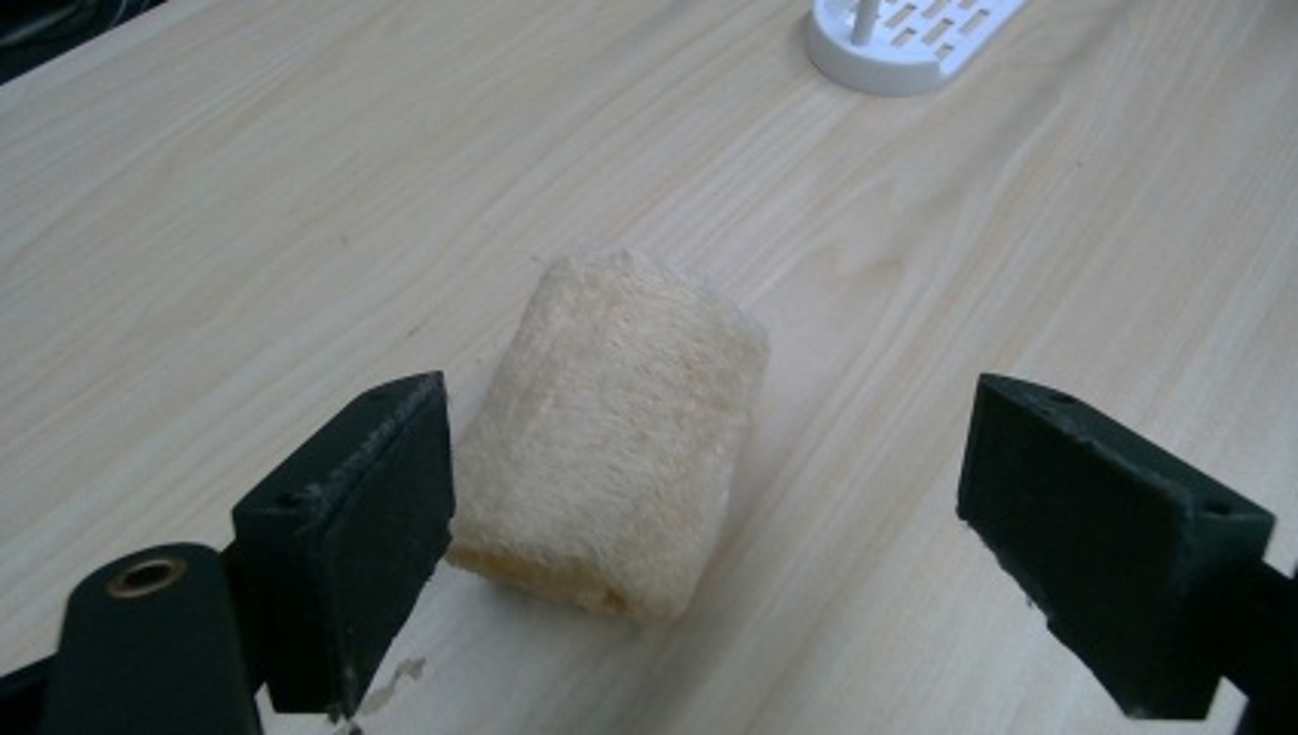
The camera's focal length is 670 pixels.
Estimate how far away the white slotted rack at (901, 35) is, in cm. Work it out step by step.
Actual size ≈ 7.4 cm
Edges: (806, 47), (981, 47)
Size in pixels = 981 − 806 = 175 px
Depth = focal length × actual size / size in pixels = 670 × 7.4 / 175 = 28.3 cm
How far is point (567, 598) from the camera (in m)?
0.160
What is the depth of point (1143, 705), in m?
0.067
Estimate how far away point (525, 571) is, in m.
0.130
